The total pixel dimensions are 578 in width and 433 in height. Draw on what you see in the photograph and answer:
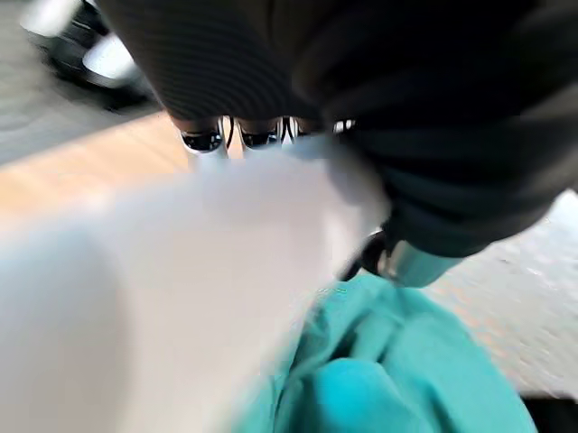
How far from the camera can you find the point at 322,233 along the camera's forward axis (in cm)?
8.9

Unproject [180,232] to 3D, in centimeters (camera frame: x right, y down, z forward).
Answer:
(-3.0, 0.0, 7.4)

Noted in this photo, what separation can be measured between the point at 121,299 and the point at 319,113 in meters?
0.069

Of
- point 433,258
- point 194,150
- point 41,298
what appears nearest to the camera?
point 41,298

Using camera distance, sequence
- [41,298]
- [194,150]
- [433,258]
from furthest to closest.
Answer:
[194,150] → [433,258] → [41,298]

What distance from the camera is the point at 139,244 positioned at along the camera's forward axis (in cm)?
7.7

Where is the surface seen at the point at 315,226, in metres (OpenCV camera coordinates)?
(0.006, -0.002, 0.086)

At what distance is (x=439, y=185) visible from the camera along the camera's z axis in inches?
2.58

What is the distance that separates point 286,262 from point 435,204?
0.139 feet

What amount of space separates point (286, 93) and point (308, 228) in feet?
0.125

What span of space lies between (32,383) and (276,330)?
55 mm

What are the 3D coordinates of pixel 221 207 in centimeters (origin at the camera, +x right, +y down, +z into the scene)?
(-2.0, -0.7, 7.7)

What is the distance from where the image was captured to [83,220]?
8.0 cm

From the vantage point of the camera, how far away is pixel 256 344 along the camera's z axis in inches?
3.08

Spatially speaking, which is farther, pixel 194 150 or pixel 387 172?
pixel 194 150

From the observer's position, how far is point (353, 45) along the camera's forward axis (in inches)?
1.99

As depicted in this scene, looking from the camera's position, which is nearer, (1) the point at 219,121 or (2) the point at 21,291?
(2) the point at 21,291

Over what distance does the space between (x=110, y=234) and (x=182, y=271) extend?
0.023 meters

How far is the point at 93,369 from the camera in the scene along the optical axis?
0.064 meters

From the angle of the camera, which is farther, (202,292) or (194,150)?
(194,150)

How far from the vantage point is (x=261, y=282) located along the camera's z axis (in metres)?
0.079

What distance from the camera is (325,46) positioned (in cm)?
5.3
